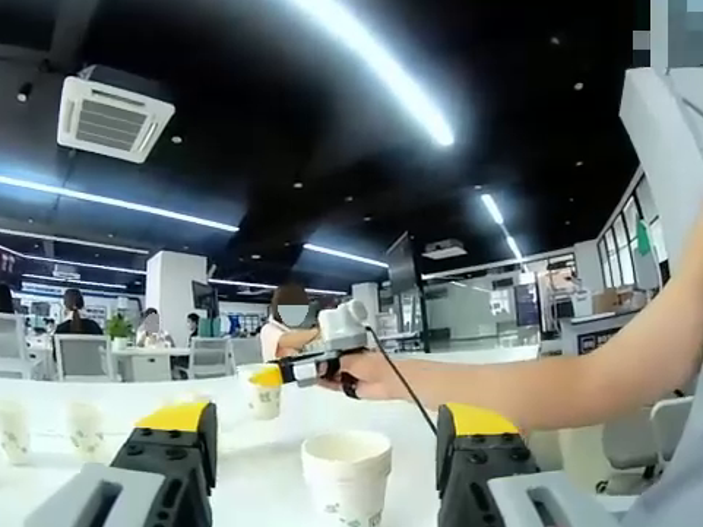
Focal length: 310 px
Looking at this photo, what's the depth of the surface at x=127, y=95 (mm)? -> 1460
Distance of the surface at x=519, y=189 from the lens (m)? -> 3.883
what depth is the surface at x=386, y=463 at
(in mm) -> 195
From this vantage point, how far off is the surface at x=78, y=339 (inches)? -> 54.2
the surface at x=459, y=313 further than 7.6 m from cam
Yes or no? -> no
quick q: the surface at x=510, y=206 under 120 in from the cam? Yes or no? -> no
